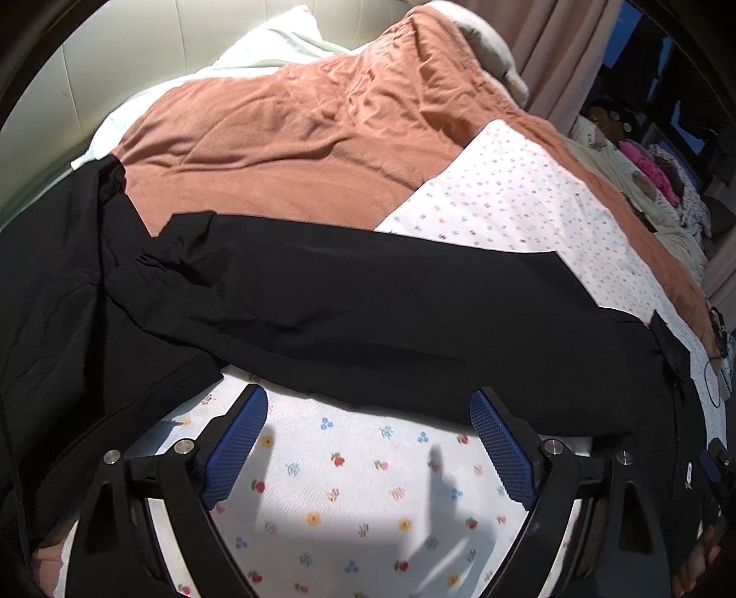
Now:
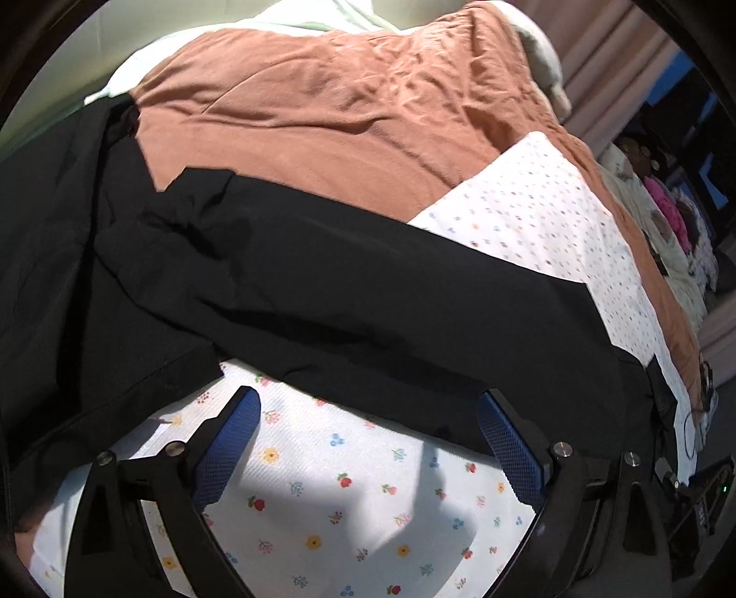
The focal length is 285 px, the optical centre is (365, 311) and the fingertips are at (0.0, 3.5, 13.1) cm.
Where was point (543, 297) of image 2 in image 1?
[517, 274]
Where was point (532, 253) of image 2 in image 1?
[505, 235]
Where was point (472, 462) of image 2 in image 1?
[463, 434]
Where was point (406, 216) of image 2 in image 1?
[373, 224]
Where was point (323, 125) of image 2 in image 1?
[288, 157]
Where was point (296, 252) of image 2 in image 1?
[272, 271]
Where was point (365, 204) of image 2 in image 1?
[334, 220]
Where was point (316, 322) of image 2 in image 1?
[295, 324]
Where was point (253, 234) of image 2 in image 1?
[236, 262]
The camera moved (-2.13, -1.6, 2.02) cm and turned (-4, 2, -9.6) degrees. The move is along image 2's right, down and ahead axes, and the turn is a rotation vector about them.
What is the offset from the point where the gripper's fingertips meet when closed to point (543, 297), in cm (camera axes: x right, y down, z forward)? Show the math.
Match in image 1: (517, 274)
Lens distortion: too large to triangulate
Depth ≈ 20.1 cm
Right of the camera ≈ 14.6 cm
Down from the camera ≈ -1.1 cm
From the fingertips = (right, down, depth) − fingertips = (14.6, -1.1, 20.1) − (0.0, 3.5, 13.1) = (14.6, -4.6, 7.0) cm
Would the fingertips close on that exact spot? no
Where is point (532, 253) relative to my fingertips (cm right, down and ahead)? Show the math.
Match in image 1: (505, 235)
Lens distortion: too large to triangulate
Depth ≈ 27.3 cm
Right of the camera ≈ 18.7 cm
Down from the camera ≈ -6.5 cm
From the fingertips = (right, down, depth) − fingertips = (18.7, -6.5, 27.3) − (0.0, 3.5, 13.1) = (18.7, -10.0, 14.2) cm
Would the fingertips close on that exact spot? no
